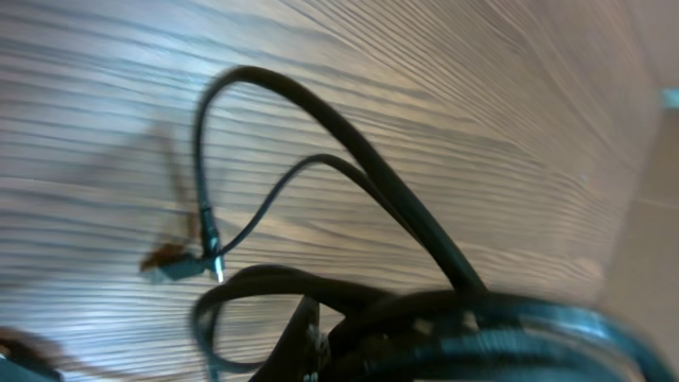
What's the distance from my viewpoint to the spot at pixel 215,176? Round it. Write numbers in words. nineteen centimetres
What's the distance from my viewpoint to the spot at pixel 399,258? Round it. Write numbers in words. thirty-one centimetres
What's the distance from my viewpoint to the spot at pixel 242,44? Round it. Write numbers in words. eighteen centimetres
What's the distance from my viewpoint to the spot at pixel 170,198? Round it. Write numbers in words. eighteen centimetres
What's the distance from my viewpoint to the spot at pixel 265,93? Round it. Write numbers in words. twenty centimetres
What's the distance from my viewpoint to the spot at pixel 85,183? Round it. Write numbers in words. sixteen centimetres
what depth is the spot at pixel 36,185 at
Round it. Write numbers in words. fifteen centimetres
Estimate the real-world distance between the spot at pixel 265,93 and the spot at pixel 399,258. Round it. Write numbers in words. nineteen centimetres
